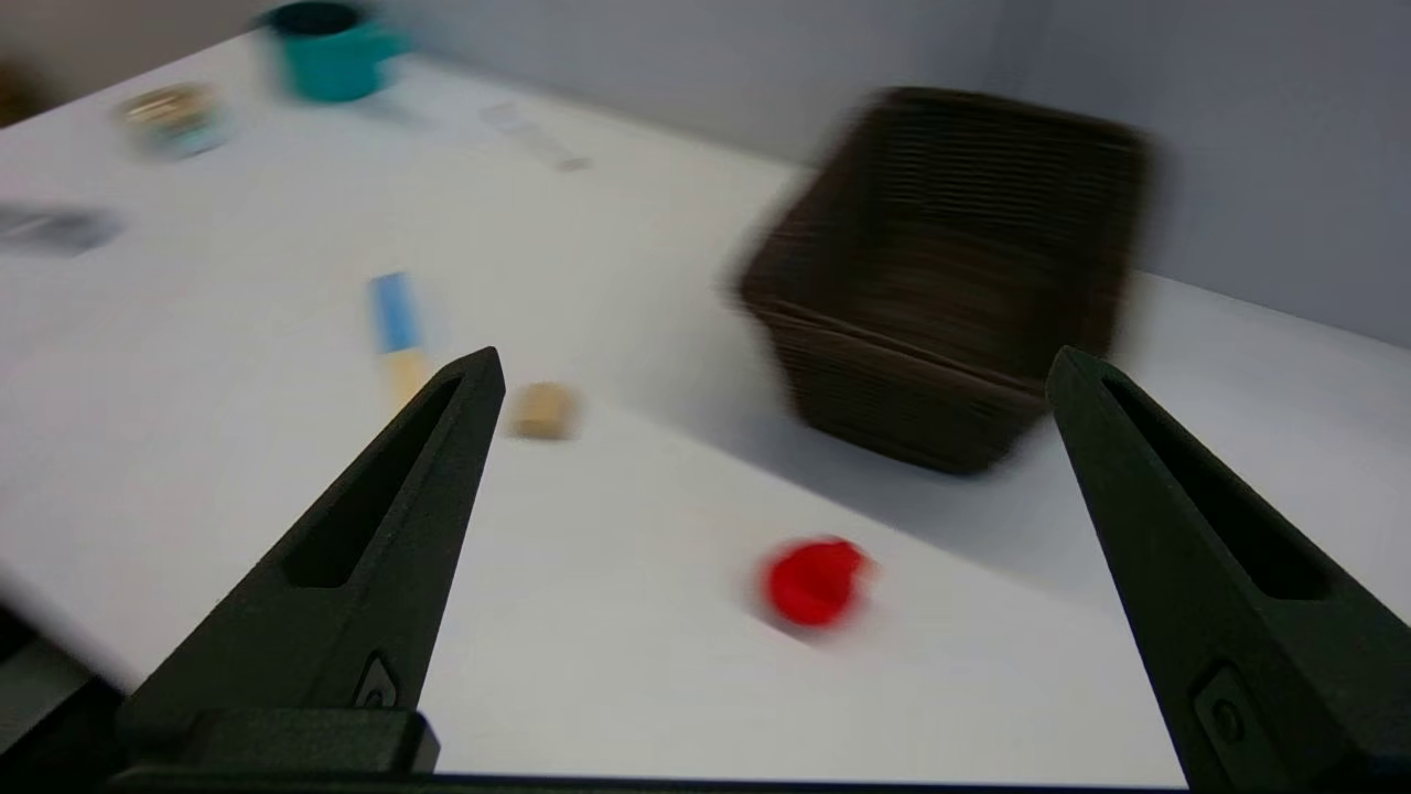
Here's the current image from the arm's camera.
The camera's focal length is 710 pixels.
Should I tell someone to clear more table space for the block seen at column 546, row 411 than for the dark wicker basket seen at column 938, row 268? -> No
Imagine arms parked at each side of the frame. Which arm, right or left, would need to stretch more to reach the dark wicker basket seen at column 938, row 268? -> Left
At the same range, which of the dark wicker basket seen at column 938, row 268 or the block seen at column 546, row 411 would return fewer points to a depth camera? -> The block
